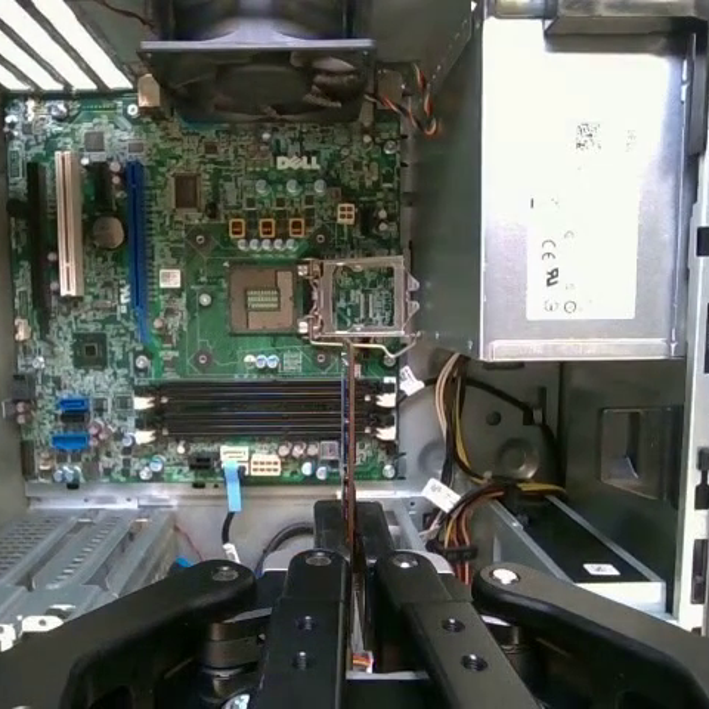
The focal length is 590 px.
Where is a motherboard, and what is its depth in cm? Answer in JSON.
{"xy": [203, 266], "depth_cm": 36.7}
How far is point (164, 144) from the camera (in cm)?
36.0
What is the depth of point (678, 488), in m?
0.230
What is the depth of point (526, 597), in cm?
9.9
